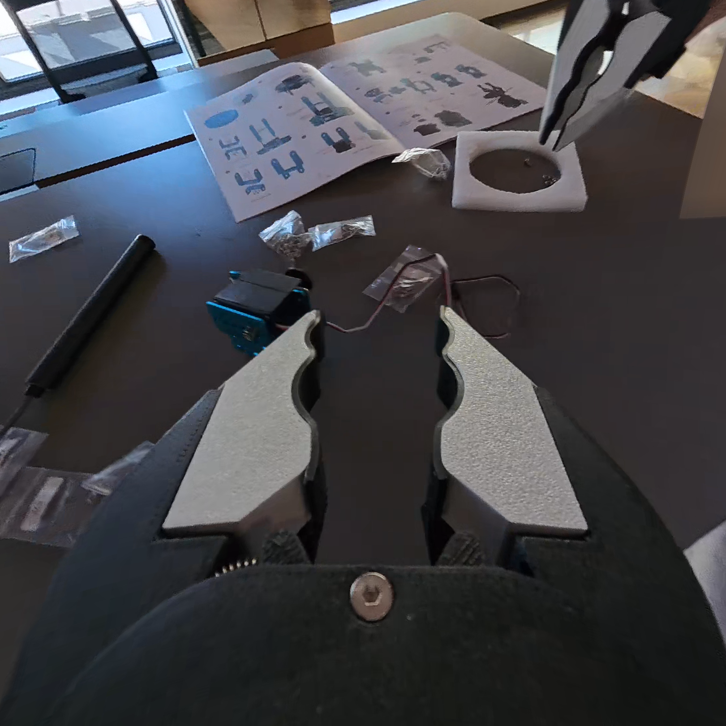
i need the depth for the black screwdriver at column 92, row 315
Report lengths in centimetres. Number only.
29.8
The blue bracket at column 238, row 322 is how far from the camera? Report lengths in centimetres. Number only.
21.9
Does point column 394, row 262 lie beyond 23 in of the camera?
No.
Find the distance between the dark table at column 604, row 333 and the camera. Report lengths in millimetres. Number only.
246
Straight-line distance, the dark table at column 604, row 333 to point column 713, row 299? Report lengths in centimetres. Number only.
8.9
